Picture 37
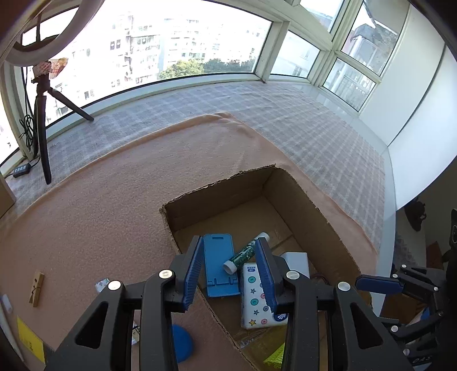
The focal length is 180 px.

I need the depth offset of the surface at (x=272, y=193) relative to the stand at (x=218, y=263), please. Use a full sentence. Along the optical axis, the surface at (x=272, y=193) is offset behind the stand at (x=218, y=263) by 6.8 centimetres.
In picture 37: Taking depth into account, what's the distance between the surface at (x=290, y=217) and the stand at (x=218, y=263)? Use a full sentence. The distance of the surface at (x=290, y=217) from the stand at (x=218, y=263) is about 12.4 centimetres.
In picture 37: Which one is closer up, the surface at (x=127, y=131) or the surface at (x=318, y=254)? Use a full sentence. In the comparison between the surface at (x=127, y=131) and the surface at (x=318, y=254), the closer to the camera is the surface at (x=318, y=254).
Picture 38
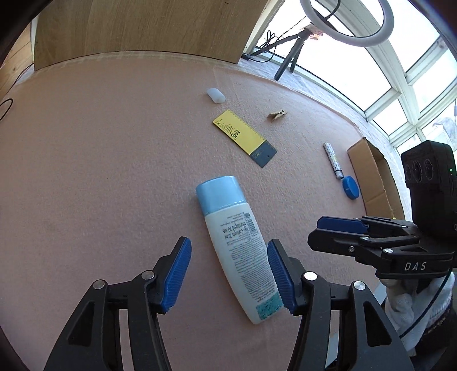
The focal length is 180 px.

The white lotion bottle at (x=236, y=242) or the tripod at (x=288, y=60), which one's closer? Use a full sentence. Looking at the tripod at (x=288, y=60) and the white lotion bottle at (x=236, y=242), what sits nearer the lens is the white lotion bottle.
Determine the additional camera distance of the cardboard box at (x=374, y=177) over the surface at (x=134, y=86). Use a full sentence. In this image, the cardboard box at (x=374, y=177) is behind the surface at (x=134, y=86) by roughly 8.5 centimetres.
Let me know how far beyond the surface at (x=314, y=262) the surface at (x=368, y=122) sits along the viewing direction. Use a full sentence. Along the optical axis, the surface at (x=368, y=122) is offset behind the surface at (x=314, y=262) by 59.9 centimetres.
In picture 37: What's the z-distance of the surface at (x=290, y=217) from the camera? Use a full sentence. Judging by eye, the surface at (x=290, y=217) is 24.4 centimetres from the camera.
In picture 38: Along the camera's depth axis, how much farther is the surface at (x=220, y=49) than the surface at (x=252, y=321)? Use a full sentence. The camera's distance to the surface at (x=220, y=49) is greater than its distance to the surface at (x=252, y=321) by 17.1 centimetres.
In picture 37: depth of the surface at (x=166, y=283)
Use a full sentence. The range from the camera to the surface at (x=166, y=283) is 6.9 centimetres.
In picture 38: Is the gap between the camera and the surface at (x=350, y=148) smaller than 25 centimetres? no
